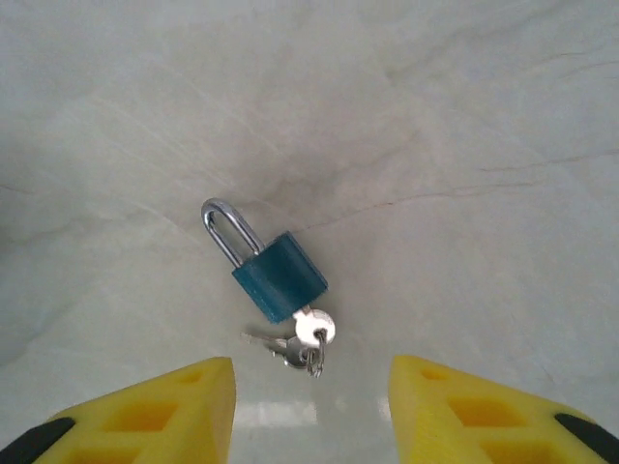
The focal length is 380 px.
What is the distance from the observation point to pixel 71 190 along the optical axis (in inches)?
5.29

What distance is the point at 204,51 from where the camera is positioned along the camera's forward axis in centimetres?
13.0

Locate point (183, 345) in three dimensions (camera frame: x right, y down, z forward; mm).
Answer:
(-46, 42, 143)

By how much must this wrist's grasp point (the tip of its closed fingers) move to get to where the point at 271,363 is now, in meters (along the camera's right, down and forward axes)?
(-0.014, 0.015, 0.052)

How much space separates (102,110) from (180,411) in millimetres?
110

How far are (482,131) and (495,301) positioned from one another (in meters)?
0.064

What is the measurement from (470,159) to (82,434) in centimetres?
13.6

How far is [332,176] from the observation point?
13.6 cm

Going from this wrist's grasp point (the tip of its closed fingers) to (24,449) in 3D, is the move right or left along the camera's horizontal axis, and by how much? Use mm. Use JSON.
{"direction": "left", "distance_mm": 44}

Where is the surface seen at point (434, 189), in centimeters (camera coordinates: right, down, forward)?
(4.7, -1.6, 13.8)

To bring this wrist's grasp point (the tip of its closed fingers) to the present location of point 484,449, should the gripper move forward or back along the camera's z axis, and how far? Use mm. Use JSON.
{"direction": "back", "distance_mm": 36}

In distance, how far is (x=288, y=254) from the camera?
0.128m

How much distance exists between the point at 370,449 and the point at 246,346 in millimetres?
65

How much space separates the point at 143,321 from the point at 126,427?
7.6 cm

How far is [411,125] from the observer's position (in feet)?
0.442

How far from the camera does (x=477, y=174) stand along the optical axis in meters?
0.138

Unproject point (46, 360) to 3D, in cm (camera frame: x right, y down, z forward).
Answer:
(-9.8, 4.8, 14.2)

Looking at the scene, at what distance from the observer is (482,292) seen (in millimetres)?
143

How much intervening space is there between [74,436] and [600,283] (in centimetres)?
17.2

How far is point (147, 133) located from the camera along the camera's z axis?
0.435ft

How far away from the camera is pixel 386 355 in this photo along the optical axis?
0.146 meters

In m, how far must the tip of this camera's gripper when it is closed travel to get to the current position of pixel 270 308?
0.040
